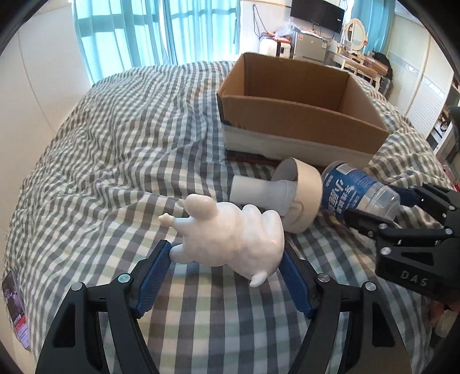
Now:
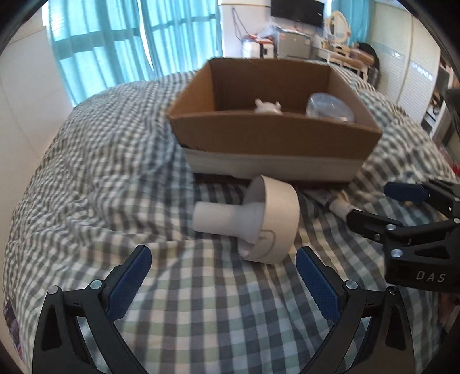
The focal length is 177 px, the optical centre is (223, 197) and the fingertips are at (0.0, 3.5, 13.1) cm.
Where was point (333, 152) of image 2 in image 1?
[349, 144]
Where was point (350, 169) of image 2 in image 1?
[361, 161]
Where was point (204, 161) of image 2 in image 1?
[242, 139]
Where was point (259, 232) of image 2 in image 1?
[291, 203]
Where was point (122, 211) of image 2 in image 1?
[161, 178]
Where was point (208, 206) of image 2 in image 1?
[243, 180]
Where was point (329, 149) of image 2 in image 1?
[346, 141]
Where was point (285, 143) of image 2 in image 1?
[313, 131]
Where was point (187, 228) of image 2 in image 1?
[222, 199]
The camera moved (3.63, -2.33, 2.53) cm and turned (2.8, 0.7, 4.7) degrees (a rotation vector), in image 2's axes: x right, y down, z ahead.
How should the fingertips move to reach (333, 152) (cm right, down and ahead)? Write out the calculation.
In image 1: (349, 144)
Lens distortion: too large to triangulate
Depth by eye ~ 15.0 cm
Right of the camera ~ 11.2 cm
Down from the camera ~ -4.5 cm
From the fingertips = (right, down, depth) - fingertips = (11.2, -4.5, 15.0) - (0.0, 3.5, 13.1) = (11.2, -8.0, 1.9) cm
If I closed now, would that point be between the fingertips? no
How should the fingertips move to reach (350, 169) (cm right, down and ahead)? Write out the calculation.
In image 1: (361, 161)
Lens distortion: too large to triangulate
Depth by eye ~ 16.8 cm
Right of the camera ~ 15.1 cm
Down from the camera ~ -3.3 cm
From the fingertips = (right, down, depth) - fingertips = (15.1, -3.3, 16.8) - (0.0, 3.5, 13.1) = (15.1, -6.8, 3.7) cm
If I closed now, would that point be between the fingertips? no
